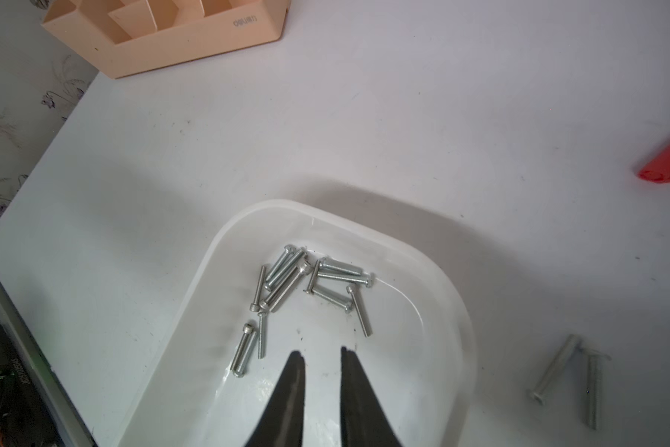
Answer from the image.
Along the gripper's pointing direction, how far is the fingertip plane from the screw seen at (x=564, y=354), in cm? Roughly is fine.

About 4 centimeters

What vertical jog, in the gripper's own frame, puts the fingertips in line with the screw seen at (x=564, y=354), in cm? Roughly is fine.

4 centimeters down

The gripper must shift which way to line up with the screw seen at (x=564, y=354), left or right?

Right

